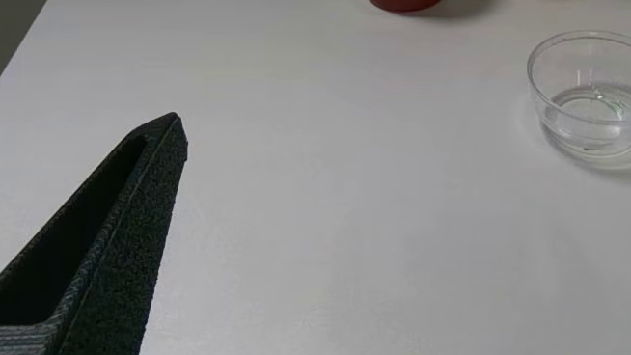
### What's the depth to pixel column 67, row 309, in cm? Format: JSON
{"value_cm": 8.1}

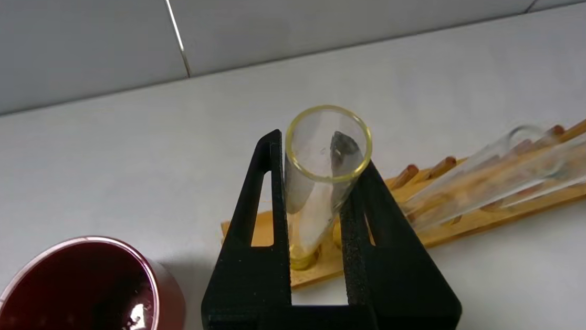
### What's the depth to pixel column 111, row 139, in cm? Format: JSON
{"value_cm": 30.9}

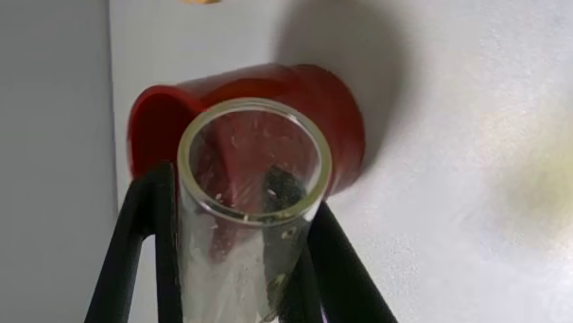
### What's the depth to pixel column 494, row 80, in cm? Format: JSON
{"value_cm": 26.0}

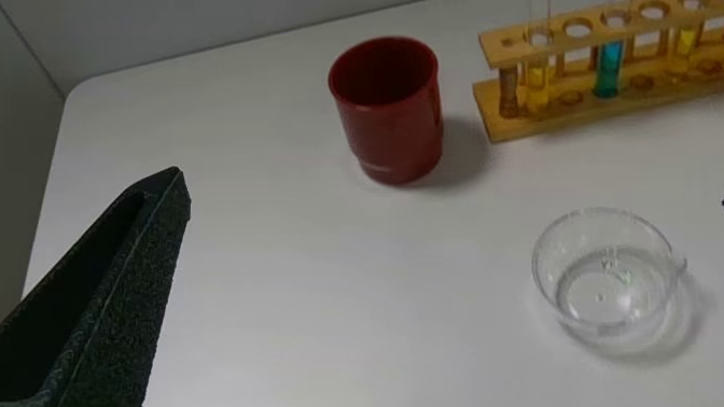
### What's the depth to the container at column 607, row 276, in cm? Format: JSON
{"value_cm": 46.0}

